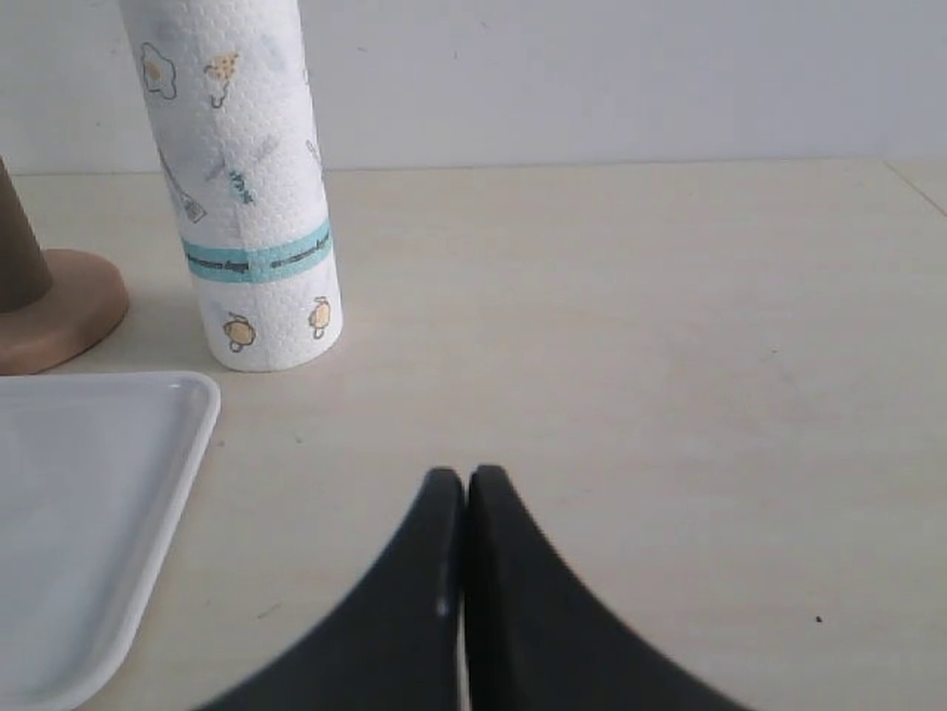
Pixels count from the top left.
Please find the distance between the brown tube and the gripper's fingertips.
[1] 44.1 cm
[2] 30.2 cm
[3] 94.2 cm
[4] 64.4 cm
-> 1
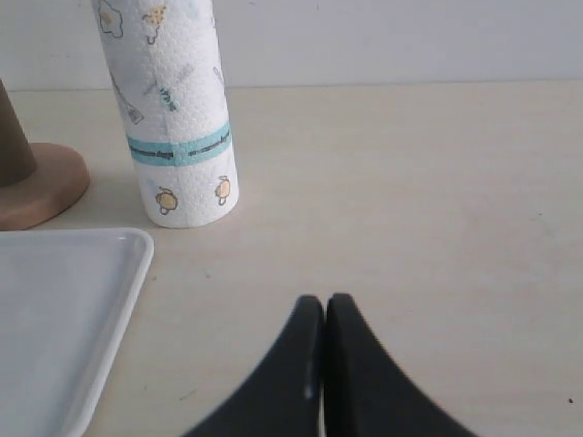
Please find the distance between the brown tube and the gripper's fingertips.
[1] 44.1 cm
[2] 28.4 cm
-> 1
